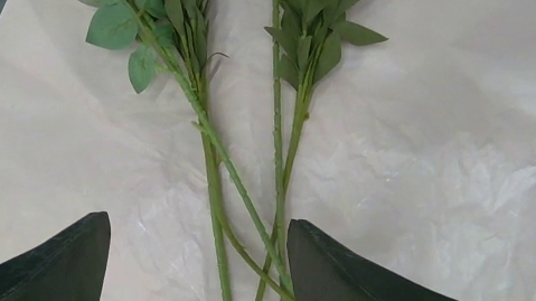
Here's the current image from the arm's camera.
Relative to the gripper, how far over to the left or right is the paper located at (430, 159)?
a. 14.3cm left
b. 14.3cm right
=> b
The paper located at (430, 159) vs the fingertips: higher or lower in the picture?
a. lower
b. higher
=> b
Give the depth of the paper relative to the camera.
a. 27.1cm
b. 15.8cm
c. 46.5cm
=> a
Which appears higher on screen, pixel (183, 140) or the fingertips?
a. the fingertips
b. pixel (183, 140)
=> b
